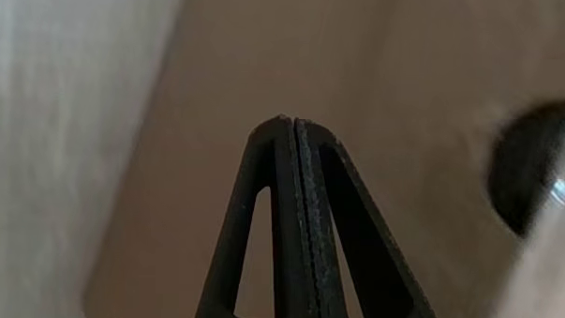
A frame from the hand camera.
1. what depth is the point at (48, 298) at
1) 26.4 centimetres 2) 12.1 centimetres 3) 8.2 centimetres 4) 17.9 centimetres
1) 26.4 centimetres
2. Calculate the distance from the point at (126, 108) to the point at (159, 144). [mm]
21 millimetres.
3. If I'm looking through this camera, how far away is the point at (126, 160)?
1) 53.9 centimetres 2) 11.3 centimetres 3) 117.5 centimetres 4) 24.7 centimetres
4) 24.7 centimetres
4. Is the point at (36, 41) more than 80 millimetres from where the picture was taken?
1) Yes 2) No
1) Yes
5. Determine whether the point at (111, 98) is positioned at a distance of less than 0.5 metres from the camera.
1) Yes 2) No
1) Yes
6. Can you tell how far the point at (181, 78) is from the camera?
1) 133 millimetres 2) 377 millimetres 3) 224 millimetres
3) 224 millimetres
